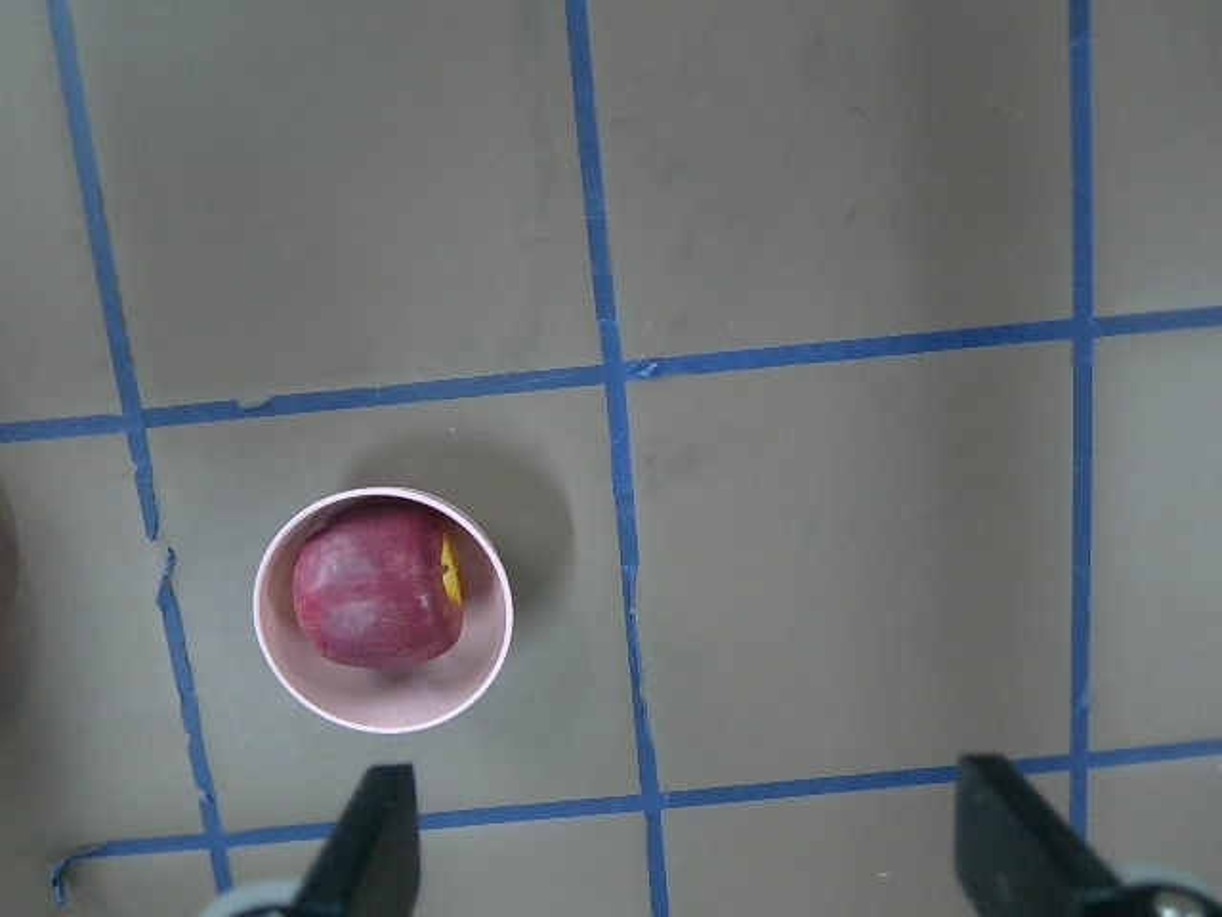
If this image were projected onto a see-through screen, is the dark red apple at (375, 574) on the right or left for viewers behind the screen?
right
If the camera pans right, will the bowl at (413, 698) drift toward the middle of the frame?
no
